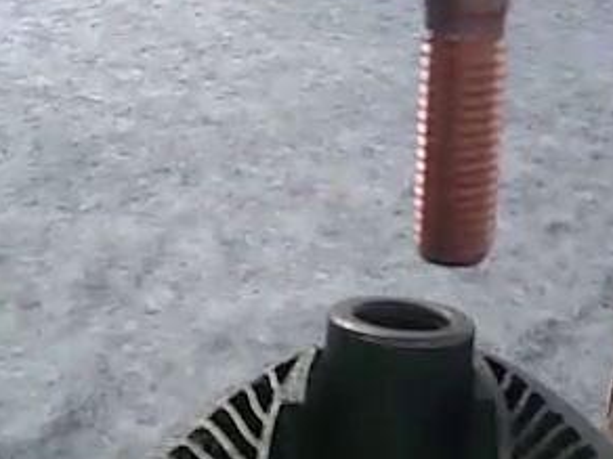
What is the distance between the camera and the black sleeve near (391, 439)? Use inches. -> 4.6 inches.
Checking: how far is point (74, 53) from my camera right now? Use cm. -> The depth is 38.4 centimetres.
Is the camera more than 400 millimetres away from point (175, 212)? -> No.
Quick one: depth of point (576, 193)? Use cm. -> 29.4 centimetres or so.
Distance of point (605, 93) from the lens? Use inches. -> 14.0 inches or so.
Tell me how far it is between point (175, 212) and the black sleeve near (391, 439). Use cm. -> My estimate is 18.3 centimetres.
